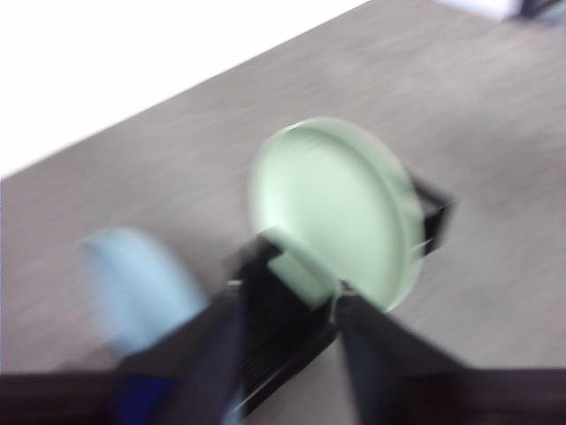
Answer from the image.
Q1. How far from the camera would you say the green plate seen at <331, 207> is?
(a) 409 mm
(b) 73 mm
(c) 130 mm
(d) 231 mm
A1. (a)

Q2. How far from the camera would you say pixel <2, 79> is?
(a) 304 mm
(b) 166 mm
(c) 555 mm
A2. (c)

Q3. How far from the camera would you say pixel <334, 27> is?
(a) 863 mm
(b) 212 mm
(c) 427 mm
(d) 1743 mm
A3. (a)

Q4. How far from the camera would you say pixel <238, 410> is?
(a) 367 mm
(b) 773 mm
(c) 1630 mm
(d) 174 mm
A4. (a)

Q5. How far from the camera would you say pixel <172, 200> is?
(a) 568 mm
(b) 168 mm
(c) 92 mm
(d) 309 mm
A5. (a)

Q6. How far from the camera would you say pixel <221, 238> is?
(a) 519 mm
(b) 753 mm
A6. (a)

